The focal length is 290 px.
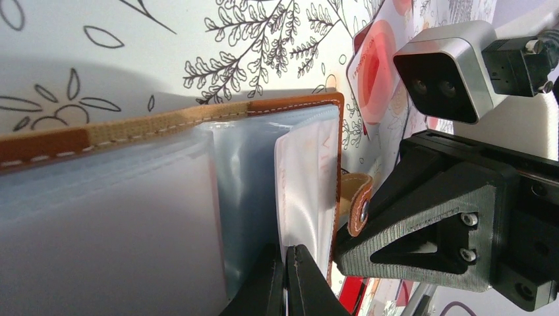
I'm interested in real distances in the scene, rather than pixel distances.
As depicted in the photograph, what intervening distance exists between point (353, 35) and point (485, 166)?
0.085 meters

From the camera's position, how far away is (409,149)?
174 millimetres

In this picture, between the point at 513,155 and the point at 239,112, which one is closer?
the point at 239,112

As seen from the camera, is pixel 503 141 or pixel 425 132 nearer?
pixel 503 141

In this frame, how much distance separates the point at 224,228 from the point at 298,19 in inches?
2.81

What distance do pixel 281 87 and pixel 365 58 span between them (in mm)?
65

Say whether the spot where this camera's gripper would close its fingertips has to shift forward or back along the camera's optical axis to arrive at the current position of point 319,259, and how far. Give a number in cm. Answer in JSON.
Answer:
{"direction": "forward", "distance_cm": 3.5}

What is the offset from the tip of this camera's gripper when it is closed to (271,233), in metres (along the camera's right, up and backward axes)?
(-0.005, 0.008, -0.004)

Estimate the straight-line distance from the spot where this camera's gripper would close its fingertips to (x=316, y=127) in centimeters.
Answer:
5.1

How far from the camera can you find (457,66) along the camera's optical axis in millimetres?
118

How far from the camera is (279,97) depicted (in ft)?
0.309

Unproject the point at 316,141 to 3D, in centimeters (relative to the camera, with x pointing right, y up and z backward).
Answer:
(1.4, 0.6, -11.3)

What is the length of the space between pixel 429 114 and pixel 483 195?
54 millimetres

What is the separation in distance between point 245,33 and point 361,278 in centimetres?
18.7

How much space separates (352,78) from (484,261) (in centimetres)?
10.9

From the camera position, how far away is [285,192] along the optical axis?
91 mm

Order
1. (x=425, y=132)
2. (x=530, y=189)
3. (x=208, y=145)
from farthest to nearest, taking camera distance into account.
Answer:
(x=425, y=132), (x=530, y=189), (x=208, y=145)

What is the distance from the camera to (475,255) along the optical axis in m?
0.137

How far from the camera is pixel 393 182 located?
15.5cm

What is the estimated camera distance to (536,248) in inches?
4.99

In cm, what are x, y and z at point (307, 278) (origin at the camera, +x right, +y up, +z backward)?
(0.6, -2.9, -6.8)

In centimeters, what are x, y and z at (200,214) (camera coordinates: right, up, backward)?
(-2.1, -1.5, -7.4)

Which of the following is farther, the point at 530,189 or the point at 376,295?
the point at 376,295

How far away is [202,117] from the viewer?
0.072m

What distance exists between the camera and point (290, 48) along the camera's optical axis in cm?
9.4

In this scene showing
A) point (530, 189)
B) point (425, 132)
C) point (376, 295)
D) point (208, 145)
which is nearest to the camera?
point (208, 145)

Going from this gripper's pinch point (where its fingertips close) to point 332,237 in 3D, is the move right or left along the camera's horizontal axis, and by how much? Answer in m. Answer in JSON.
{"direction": "right", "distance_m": 0.023}
